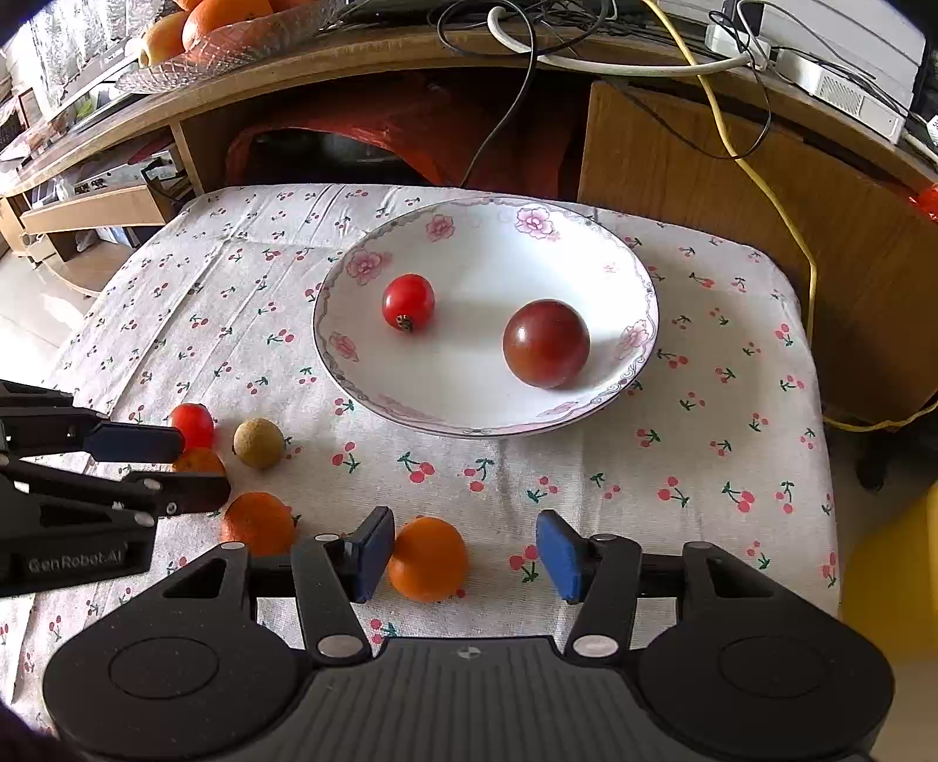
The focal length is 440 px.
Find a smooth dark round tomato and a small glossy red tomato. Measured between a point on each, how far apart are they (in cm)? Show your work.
Smooth dark round tomato: at (545, 342), depth ≈ 18.9 cm
Small glossy red tomato: at (408, 300), depth ≈ 22.4 cm
Offset in the image plane ≈ 7.1 cm
Depth offset = 22.4 − 18.9 = 3.5 cm
Total distance = √(offset in the image plane² + depth offset²) = √(7.1² + 3.5²) = 7.9 cm
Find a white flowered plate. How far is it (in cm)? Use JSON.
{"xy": [490, 255], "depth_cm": 27.1}
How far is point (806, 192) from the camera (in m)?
0.210
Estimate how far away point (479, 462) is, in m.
0.204
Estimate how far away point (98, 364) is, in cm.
25.1
